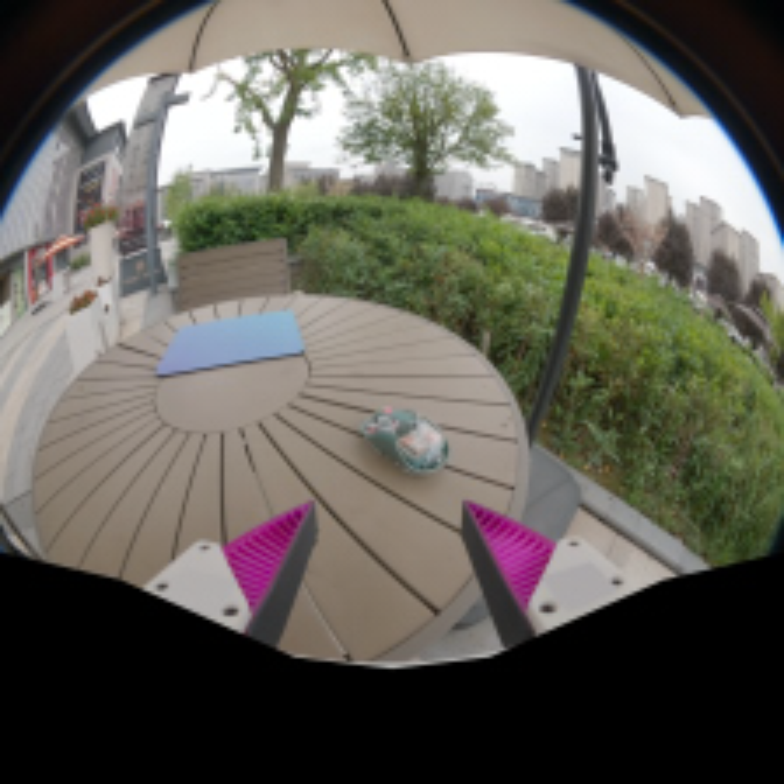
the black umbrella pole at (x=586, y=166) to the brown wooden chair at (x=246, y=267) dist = 123.1 cm
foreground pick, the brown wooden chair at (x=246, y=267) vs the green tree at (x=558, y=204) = the brown wooden chair
